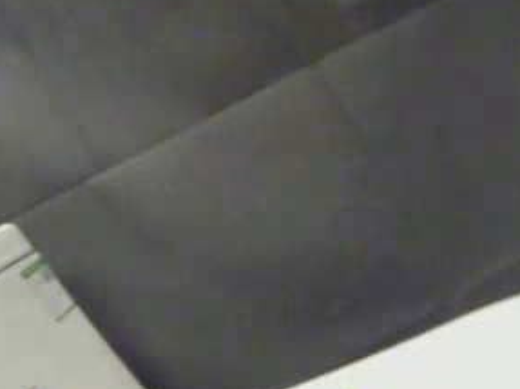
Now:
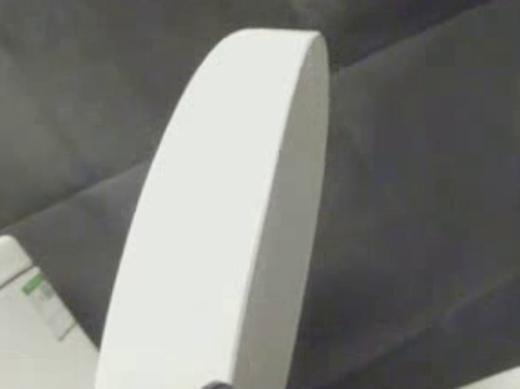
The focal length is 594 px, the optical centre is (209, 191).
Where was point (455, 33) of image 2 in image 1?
[456, 9]
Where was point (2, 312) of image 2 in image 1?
out of view
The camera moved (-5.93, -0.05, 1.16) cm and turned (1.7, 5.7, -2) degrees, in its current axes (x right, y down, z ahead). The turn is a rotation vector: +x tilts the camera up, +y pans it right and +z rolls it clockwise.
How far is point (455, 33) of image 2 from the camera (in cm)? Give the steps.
Match in image 1: (456, 9)
Lens distortion: too large to triangulate
Depth: about 63.4 cm
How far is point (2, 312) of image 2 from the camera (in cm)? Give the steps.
Match in image 1: out of view, so can't triangulate
Depth: about 38.7 cm
